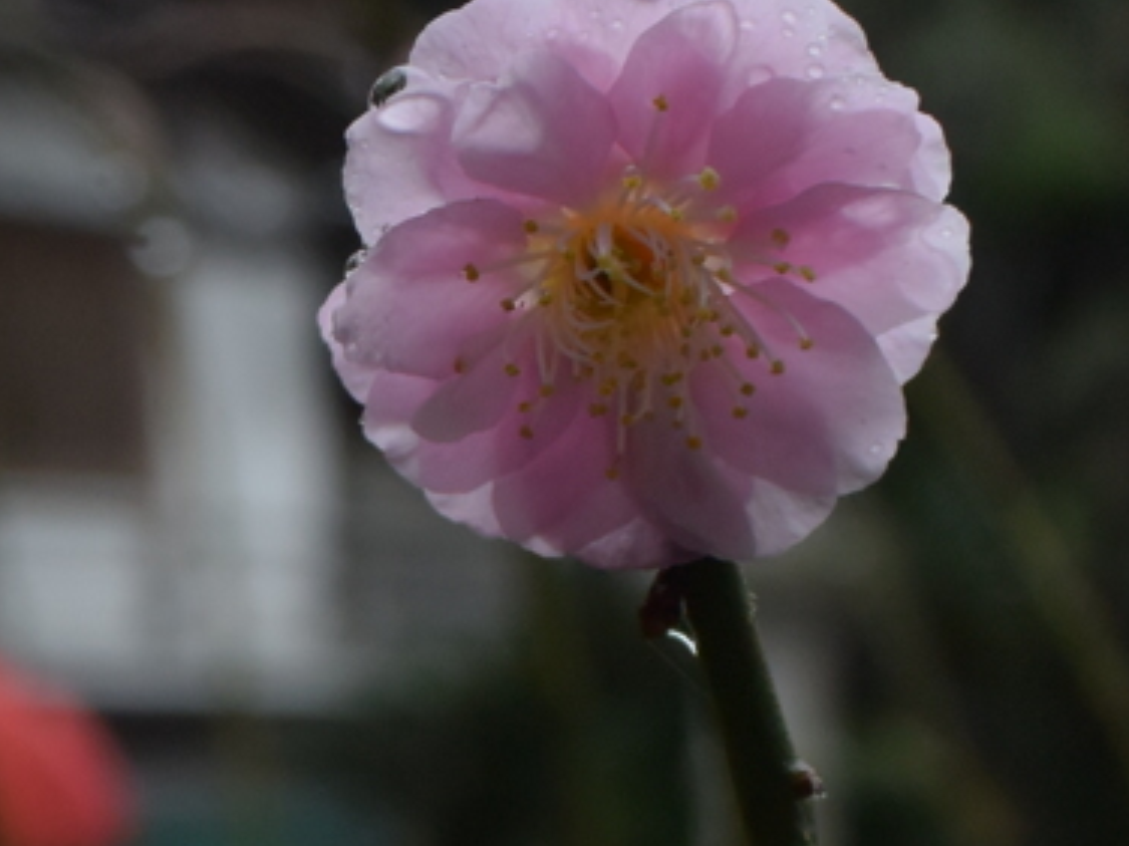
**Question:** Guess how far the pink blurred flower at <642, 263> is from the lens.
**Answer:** 0.186 m

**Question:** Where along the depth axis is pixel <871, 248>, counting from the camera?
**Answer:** 0.188 m

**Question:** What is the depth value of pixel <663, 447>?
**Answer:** 0.182 m

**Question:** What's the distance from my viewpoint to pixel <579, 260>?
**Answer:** 0.186 m

